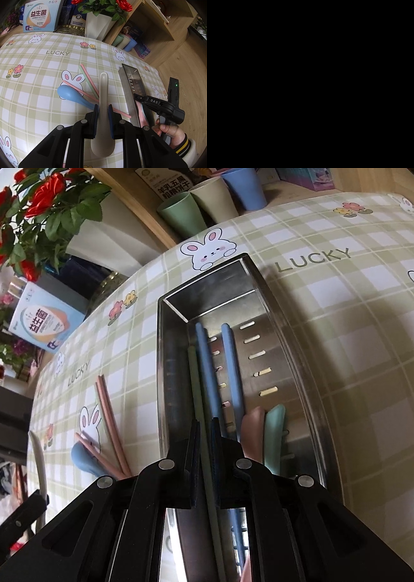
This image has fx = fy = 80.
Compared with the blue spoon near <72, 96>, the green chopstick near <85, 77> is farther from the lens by 6 cm.
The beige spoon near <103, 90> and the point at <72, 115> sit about 10 cm from each other.
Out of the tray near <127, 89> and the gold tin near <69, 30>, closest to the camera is the tray.
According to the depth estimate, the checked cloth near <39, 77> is 17 cm from the camera.
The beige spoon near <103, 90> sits 14 cm from the camera.
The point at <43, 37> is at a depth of 24 cm.
